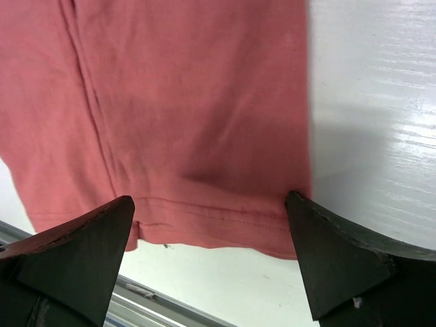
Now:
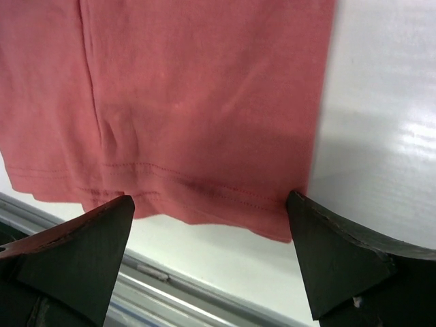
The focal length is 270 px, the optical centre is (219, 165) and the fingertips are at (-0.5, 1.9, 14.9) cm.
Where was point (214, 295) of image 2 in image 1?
[202, 314]
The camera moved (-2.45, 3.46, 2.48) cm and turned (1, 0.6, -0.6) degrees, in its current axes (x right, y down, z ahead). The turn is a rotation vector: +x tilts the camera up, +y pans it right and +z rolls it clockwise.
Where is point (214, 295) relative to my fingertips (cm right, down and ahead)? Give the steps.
Match in image 1: (202, 314)
Lens distortion: small
With the camera's turn undone = (202, 314) rotated by (-1, -0.6, 0.6) degrees = (197, 320)
Parallax in y = 320 − 295 = 25 px
Pixels from centre = 320 − 165 = 155 px
Depth = (focal length × move down − pixels from centre × move ahead) ÷ parallax = (270 × 3.46 − 155 × 2.48) ÷ 25 = (934.2 − 384.4) ÷ 25 = 549.8 ÷ 25 = 22.0 cm
Right of the camera = (x − centre x) × depth ÷ focal length = (214 − 219) × 22.0 ÷ 270 = -0.4 cm
Down from the camera = (y − centre y) × depth ÷ focal length = (295 − 165) × 22.0 ÷ 270 = 10.6 cm
Offset = (right, down, depth) − fingertips = (-0.4, 10.6, 22.0) − (-0.5, 1.9, 14.9) = (0.1, 8.7, 7.1) cm
Between the fingers? no
